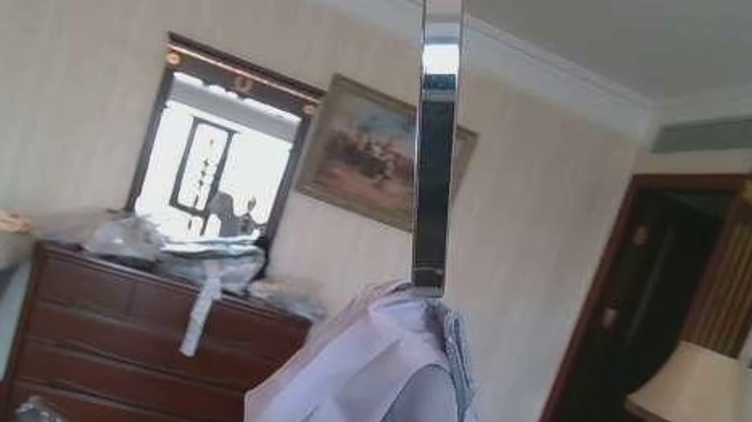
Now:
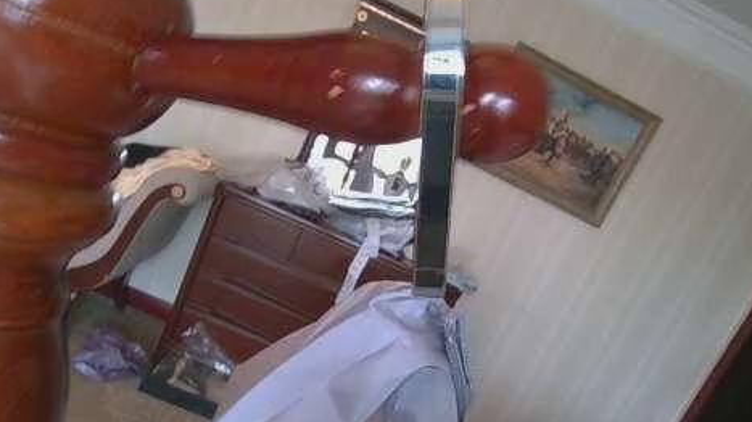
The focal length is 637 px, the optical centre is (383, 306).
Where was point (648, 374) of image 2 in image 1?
[506, 375]
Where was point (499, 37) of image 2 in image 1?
[317, 70]
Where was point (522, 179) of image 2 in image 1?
[357, 204]
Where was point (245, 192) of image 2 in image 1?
[68, 250]
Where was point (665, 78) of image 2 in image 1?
[475, 96]
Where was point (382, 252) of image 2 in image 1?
[225, 293]
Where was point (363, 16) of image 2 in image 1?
[174, 59]
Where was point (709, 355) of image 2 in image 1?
[556, 347]
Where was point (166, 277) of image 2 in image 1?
out of view
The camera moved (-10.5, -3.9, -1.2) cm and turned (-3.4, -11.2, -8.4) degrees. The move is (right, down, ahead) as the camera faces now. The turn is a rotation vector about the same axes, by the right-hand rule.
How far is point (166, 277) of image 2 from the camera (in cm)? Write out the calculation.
In image 1: out of view, so can't triangulate
Estimated depth ≈ 335.2 cm
